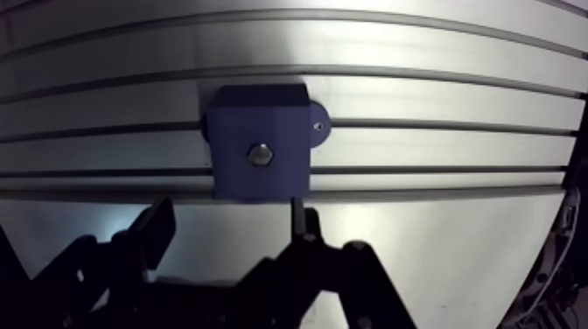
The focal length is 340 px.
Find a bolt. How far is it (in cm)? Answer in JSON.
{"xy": [260, 156], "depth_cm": 24.3}
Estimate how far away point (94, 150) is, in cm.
31.7
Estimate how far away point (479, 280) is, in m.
0.40
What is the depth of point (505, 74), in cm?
27.9
